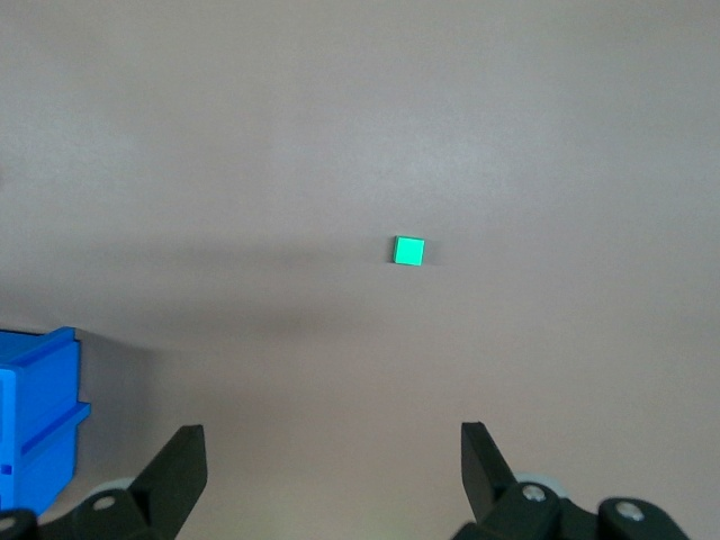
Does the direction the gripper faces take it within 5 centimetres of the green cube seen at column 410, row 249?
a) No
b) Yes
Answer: a
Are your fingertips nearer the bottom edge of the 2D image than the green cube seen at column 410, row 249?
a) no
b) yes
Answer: b
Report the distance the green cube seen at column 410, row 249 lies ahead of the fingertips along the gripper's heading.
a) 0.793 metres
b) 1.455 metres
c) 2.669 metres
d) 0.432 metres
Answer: d
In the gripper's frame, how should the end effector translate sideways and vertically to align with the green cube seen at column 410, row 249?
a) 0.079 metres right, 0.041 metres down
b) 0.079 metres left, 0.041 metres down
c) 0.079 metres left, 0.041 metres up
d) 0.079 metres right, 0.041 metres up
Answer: d
